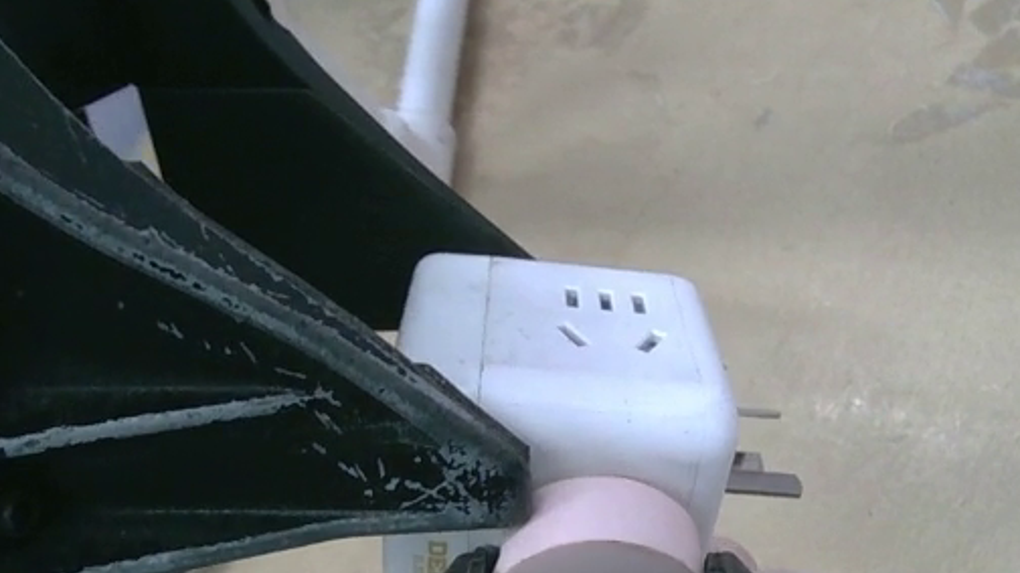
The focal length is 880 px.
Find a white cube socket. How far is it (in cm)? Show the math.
Location: (573, 345)
Endpoints: (400, 329), (735, 425)
Span in pixels = √((735 − 400)² + (425 − 329)²) = 348 px
Actual span ≈ 5.7 cm
Depth = focal length × actual span / span in pixels = 880 × 5.7 / 348 = 14.4 cm
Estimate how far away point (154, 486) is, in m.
0.126
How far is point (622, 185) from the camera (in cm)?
36.3
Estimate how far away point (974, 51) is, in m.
0.307
